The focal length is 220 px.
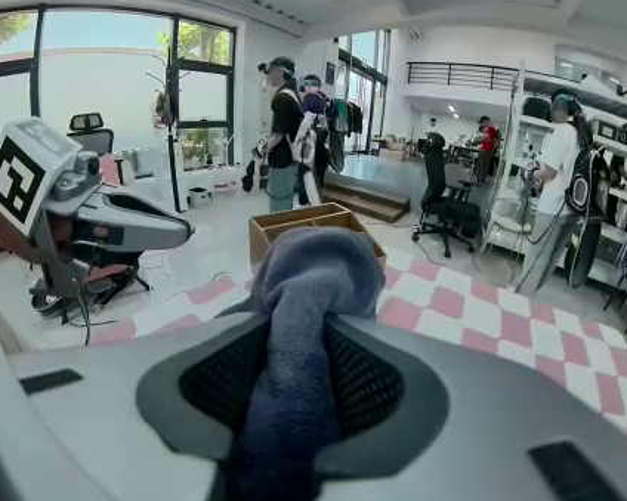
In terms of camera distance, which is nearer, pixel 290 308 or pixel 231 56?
pixel 290 308

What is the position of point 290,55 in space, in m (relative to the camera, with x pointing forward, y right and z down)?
(2.770, -0.347, -3.173)

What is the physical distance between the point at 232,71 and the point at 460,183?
11.349 feet

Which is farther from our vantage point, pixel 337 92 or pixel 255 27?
pixel 337 92

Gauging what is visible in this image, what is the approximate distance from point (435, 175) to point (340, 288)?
2.43 metres

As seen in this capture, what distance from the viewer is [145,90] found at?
6.132 ft

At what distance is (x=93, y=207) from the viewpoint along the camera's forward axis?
0.460 feet

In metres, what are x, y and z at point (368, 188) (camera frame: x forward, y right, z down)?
(3.238, 0.852, -0.922)

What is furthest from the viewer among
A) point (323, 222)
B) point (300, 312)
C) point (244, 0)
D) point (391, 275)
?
point (244, 0)

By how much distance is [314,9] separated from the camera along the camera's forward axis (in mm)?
2074

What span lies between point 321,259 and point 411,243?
96.10 inches

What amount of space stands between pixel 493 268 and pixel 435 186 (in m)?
1.00

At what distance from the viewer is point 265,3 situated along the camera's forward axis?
188.7cm

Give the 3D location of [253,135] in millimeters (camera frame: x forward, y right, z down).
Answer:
(2729, -831, -1577)

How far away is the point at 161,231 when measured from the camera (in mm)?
178

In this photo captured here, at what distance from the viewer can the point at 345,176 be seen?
11.907 ft

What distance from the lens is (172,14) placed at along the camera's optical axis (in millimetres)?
1468

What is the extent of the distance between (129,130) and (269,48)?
7.822ft

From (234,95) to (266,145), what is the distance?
214.0 centimetres

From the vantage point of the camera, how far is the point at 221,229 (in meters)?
2.25

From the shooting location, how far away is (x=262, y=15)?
2022 mm

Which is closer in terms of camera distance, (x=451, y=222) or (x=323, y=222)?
(x=323, y=222)

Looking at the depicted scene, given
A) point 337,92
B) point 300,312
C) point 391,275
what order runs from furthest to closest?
point 337,92, point 391,275, point 300,312
